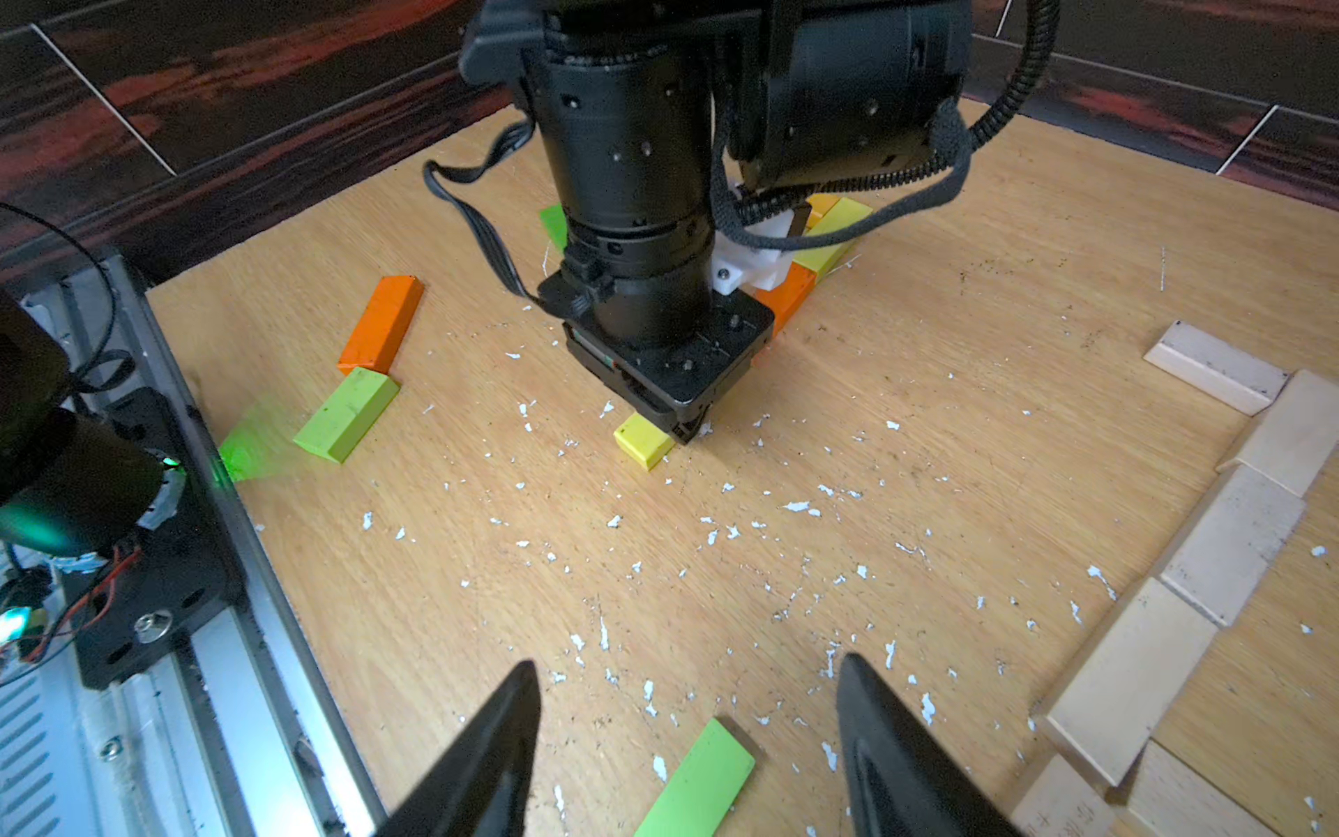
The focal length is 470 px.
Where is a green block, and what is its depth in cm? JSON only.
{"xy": [341, 423], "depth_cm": 30.8}
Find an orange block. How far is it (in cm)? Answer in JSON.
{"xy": [374, 344], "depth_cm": 34.3}
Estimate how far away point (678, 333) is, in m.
0.203
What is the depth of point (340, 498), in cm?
29.4
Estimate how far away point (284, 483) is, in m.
0.303
